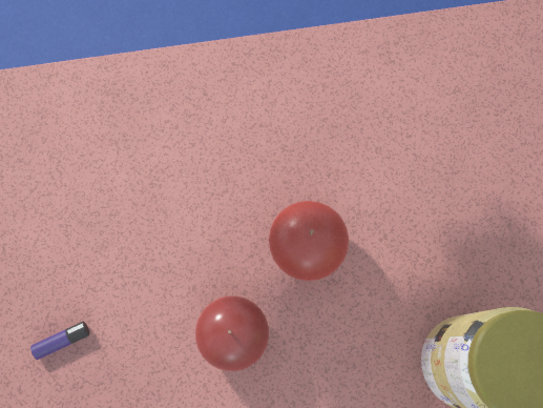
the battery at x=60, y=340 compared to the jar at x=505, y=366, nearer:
the jar
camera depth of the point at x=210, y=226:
57.7 centimeters
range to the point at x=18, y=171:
58.9 centimeters
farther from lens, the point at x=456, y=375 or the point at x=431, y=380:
the point at x=431, y=380
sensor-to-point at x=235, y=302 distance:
51.3 centimeters
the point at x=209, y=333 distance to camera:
50.0 centimeters
